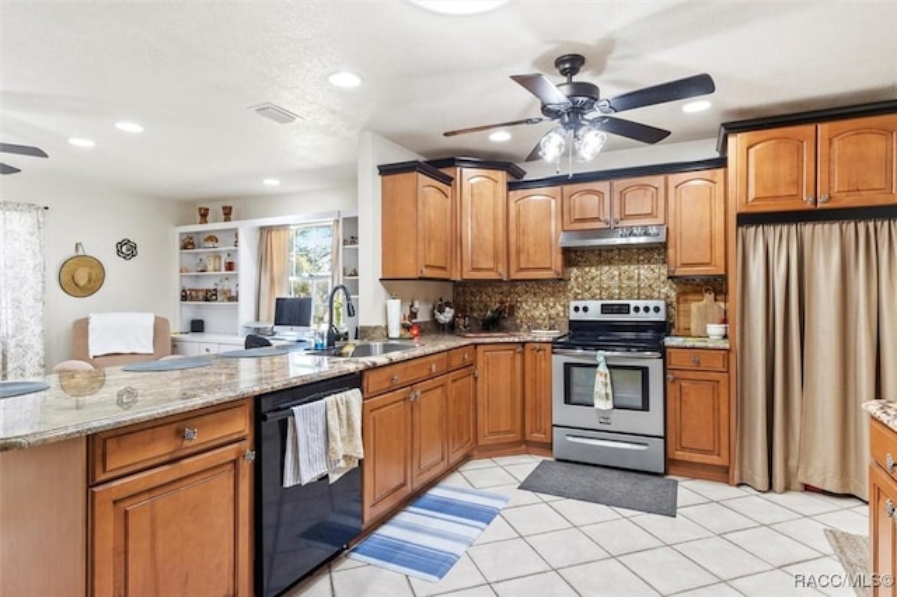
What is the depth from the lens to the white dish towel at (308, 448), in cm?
194.9
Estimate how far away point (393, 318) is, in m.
3.568
